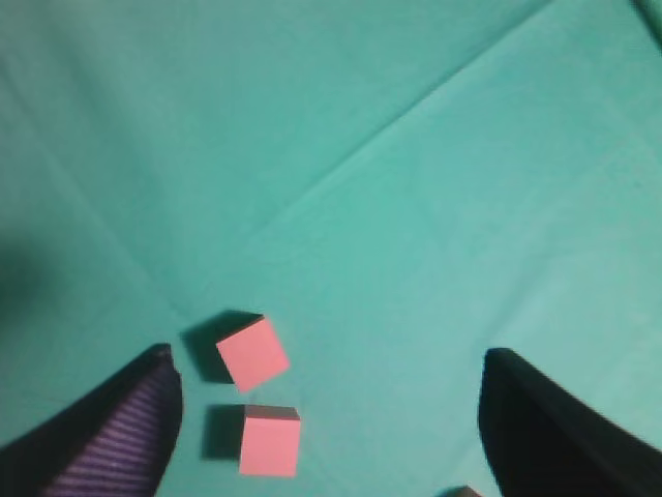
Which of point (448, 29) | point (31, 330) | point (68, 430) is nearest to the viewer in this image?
point (68, 430)

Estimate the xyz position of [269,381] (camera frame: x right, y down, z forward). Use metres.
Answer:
(-0.037, 0.087, 0.293)

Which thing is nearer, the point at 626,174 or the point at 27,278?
the point at 27,278

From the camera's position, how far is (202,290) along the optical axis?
287mm

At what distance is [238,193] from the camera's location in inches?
11.53

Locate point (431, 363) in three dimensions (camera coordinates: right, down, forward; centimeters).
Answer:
(6.1, 8.3, 31.5)

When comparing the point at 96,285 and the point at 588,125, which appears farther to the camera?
the point at 588,125

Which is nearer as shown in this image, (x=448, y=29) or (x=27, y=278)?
(x=27, y=278)

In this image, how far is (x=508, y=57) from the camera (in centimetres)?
34.3

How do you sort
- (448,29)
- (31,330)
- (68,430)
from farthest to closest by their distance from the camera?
(448,29) > (31,330) > (68,430)

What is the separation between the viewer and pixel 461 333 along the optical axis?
324 mm

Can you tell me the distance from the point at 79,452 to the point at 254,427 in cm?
20.2

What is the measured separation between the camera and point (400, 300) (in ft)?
1.022

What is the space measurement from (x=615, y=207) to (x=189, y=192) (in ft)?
0.931

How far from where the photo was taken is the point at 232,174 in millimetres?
293

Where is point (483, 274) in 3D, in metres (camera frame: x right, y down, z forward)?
(0.098, 0.029, 0.331)

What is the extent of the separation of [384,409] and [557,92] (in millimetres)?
239

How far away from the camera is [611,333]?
0.347 metres

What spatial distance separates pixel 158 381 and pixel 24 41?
257 mm

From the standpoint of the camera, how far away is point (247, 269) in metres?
0.292

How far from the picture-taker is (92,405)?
87 mm

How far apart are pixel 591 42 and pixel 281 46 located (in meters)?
0.216

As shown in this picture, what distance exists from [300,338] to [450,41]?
8.40 inches
